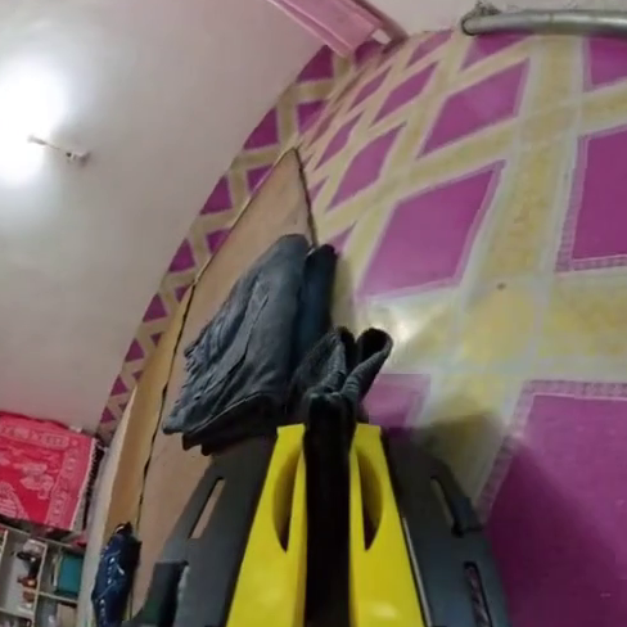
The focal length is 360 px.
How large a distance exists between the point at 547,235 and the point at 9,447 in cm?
365.1

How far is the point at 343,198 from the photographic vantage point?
73.5 centimetres

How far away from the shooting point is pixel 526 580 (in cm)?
14.8

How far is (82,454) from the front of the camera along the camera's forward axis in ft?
8.513

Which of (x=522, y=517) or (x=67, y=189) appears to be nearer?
(x=522, y=517)

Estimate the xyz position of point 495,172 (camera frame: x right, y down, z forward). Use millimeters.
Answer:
(200, -172, 383)

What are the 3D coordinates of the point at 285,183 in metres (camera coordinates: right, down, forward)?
(-0.100, -0.476, 1.317)

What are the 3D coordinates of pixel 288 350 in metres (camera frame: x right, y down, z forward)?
(-0.029, 0.041, 0.421)

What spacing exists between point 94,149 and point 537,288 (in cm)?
214.6

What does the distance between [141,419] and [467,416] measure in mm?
1734

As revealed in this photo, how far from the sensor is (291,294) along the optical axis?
0.488 m

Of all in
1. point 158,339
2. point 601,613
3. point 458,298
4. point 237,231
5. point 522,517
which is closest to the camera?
point 601,613

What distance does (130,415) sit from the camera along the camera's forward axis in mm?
2116

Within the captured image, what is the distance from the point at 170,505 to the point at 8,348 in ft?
8.376

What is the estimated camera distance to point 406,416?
0.303 meters

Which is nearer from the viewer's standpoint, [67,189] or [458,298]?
[458,298]

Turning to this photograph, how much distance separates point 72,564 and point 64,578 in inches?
5.57

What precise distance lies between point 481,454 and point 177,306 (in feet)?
7.339

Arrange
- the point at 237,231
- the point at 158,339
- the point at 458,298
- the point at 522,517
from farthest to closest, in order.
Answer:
the point at 158,339, the point at 237,231, the point at 458,298, the point at 522,517

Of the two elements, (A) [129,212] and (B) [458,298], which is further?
(A) [129,212]

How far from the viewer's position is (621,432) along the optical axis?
15.6cm

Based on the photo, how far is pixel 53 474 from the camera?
7.722ft

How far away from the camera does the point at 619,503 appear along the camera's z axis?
0.441 ft
